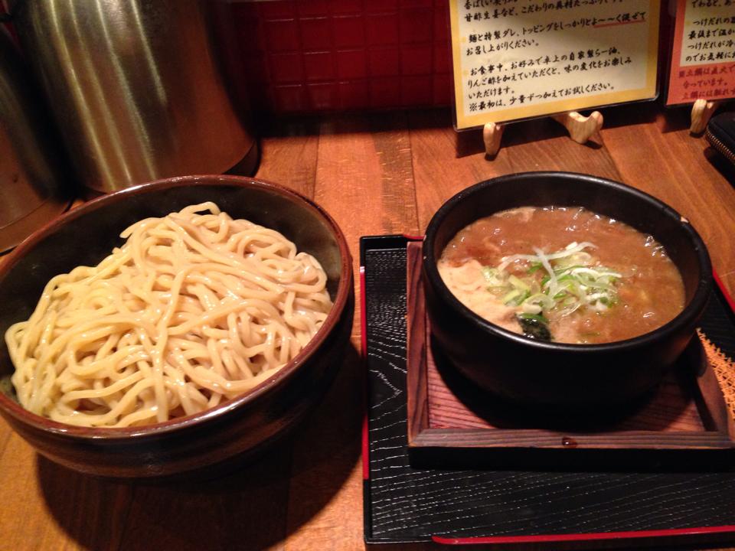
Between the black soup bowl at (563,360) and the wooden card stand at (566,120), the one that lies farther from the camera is the wooden card stand.
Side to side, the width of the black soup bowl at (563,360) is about 14.2 centimetres.
